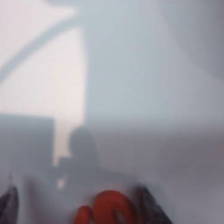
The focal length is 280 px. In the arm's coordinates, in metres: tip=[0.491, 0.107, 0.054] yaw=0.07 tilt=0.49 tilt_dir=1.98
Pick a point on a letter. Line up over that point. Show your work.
Letter: pixel (103, 215)
Where the gripper would land: (85, 179)
Gap right in the image ≈ 0.008 m
Gap up in the image ≈ -0.011 m
Image right, in the arm's axes = (cos(yaw), sin(yaw)) = (cos(0.07), sin(0.07)) = (0.998, 0.070)
Image up, in the arm's axes = (-sin(yaw), cos(yaw)) = (-0.070, 0.998)
Move = gap right × image right + gap up × image up = 0.008 × (0.998, 0.070) + (-0.011) × (-0.070, 0.998) = (0.009, -0.010) m
Goal = tip + move = (0.491, 0.107) + (0.009, -0.010) = (0.500, 0.097) m
Length of the move = √(0.009² + (-0.010)²) = 0.013 m
Lined up already (within 0.02 m)? 0.013 < 0.02, so yes
